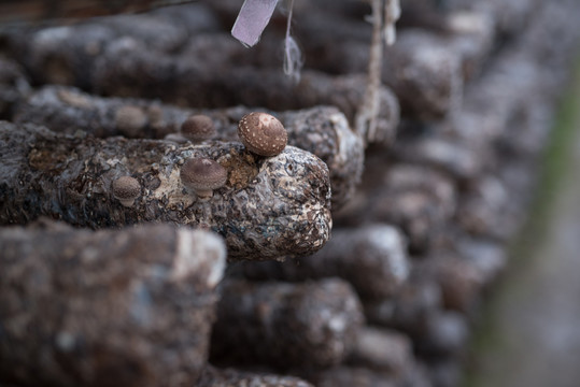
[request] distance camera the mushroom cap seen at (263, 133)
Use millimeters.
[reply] 691 mm
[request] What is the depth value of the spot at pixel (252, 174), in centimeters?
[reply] 70.3 cm
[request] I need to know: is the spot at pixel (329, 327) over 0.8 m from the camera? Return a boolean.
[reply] True
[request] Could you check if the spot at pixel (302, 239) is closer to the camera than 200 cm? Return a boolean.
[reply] True
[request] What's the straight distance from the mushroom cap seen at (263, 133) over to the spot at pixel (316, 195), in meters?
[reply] 0.077 m
